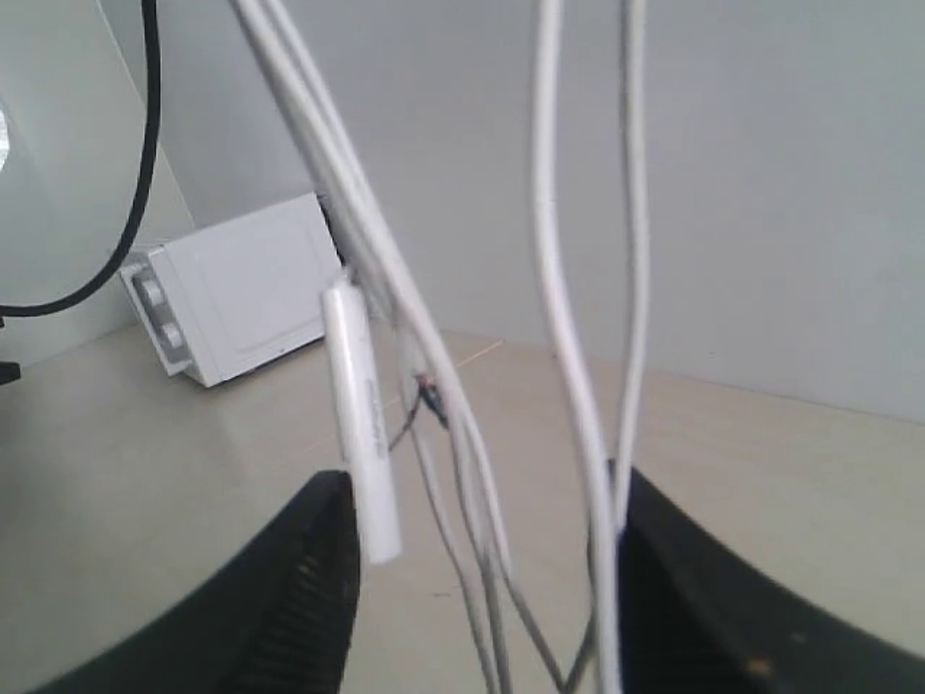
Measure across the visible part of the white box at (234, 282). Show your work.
Real size ≈ 24.4 cm
Endpoints: (214, 226), (264, 363)
Size in the image = √((264 − 214)² + (363 − 226)²) = 146 px
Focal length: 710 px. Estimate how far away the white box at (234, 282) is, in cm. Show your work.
Distance = focal length × real size ÷ size in the image = 710 × 24.4 ÷ 146 = 118.7 cm
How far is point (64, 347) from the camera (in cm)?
178.2
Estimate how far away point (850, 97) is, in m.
0.499
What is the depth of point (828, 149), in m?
0.528
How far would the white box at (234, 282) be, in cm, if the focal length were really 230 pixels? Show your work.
Distance = focal length × real size ÷ size in the image = 230 × 24.4 ÷ 146 = 38.4 cm
